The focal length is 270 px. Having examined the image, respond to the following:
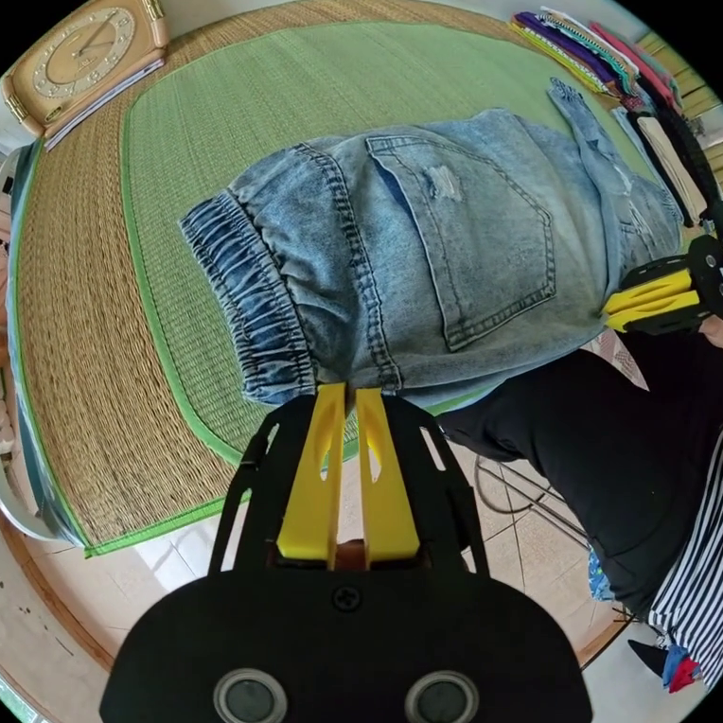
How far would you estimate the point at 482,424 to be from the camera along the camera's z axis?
35.2cm

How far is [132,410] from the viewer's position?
21.5 centimetres

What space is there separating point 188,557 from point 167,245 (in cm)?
111.8

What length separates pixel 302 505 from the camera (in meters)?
0.067

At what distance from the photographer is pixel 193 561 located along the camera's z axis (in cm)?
71.5

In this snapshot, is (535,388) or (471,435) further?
(471,435)

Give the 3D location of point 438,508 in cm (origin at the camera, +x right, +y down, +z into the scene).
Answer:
(2.3, 4.1, 6.7)

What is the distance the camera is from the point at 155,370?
22.2cm

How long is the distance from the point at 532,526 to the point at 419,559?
1367mm

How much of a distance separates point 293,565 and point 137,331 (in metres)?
0.292

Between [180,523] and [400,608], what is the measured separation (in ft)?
0.955

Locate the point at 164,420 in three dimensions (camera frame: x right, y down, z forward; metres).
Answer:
(-0.200, 0.054, 0.219)

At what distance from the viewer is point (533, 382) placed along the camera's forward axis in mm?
287

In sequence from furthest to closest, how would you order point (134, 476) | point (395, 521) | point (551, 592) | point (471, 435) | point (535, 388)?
point (551, 592), point (471, 435), point (535, 388), point (134, 476), point (395, 521)

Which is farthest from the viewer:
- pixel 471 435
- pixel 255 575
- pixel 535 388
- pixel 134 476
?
pixel 471 435

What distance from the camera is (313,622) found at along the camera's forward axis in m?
0.035

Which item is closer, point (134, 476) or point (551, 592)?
point (134, 476)

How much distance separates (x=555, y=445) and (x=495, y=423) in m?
0.095

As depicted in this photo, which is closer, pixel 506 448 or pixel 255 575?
pixel 255 575

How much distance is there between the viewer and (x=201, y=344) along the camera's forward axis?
23.0 cm

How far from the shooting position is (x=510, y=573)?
91.7 centimetres

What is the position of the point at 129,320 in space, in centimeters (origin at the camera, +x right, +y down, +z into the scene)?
(-25.1, -5.5, 22.2)

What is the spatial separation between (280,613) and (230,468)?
0.222 m
